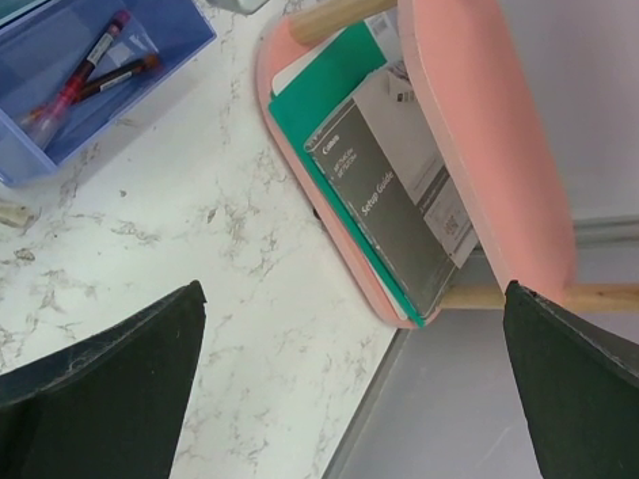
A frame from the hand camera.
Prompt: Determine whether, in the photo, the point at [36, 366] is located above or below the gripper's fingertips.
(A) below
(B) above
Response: A

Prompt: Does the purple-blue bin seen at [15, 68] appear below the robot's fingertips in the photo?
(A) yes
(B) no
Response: B

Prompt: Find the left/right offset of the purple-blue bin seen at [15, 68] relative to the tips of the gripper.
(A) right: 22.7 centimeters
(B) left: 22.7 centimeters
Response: B

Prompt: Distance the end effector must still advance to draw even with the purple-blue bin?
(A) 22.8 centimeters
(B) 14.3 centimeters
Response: A

